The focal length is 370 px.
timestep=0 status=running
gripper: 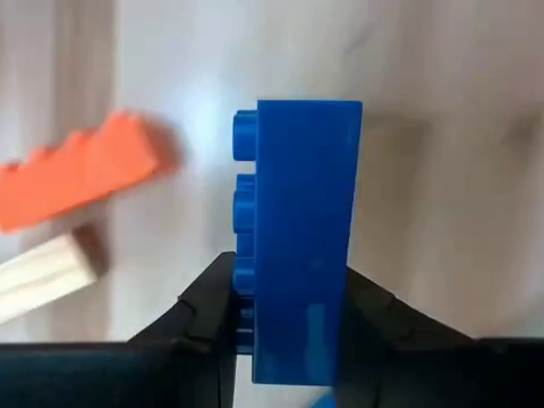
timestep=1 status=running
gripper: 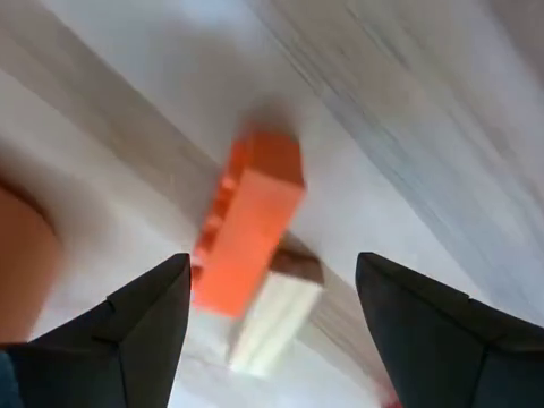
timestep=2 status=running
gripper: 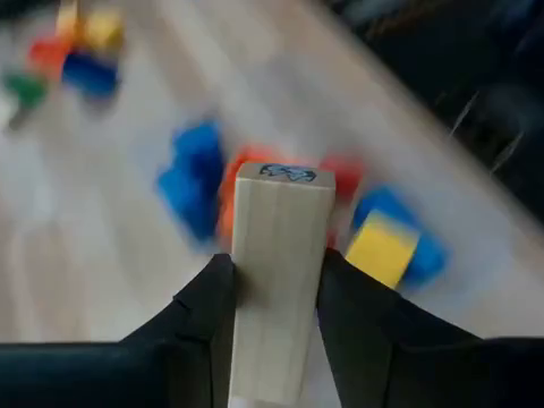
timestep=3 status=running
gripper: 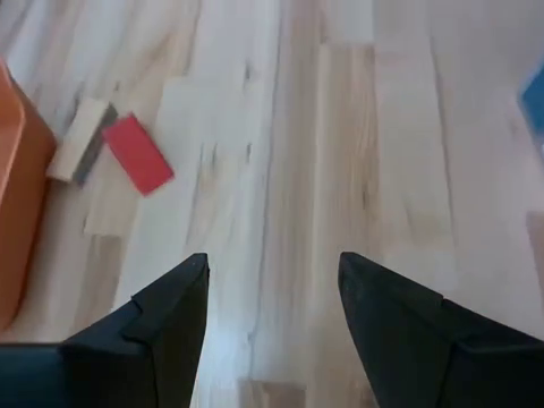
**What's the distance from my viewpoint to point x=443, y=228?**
Approximately 0.244 m.

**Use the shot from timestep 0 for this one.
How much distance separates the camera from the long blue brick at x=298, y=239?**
Approximately 0.073 m.

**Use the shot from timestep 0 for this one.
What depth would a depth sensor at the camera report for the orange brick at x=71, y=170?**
Approximately 0.128 m.

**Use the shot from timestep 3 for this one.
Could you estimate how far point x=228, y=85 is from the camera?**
Approximately 0.306 m.

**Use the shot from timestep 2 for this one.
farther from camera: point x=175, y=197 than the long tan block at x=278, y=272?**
Yes.

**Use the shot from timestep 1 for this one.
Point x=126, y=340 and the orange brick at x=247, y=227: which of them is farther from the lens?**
The orange brick at x=247, y=227.

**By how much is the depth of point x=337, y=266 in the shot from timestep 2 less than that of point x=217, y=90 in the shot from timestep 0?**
0.060 m.

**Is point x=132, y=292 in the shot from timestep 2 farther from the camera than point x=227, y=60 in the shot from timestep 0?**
Yes.

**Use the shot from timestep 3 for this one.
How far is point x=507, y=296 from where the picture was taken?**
Approximately 0.225 m.

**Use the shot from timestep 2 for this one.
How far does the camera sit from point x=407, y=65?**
Approximately 0.356 m.

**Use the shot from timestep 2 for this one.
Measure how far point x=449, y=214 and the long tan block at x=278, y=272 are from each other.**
Approximately 0.227 m.

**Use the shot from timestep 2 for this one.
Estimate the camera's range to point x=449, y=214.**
Approximately 0.287 m.

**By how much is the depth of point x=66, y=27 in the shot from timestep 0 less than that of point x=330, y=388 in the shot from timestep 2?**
0.086 m.

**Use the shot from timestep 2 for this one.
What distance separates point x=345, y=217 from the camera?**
Approximately 0.285 m.

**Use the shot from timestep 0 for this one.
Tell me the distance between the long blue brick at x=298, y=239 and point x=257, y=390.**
Approximately 0.134 m.

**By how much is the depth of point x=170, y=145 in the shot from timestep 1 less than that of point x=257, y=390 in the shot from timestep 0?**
0.044 m.

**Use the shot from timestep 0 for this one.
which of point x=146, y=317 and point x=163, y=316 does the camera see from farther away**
Point x=146, y=317.

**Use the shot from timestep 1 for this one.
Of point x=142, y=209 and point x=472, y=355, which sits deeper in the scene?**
Point x=142, y=209.

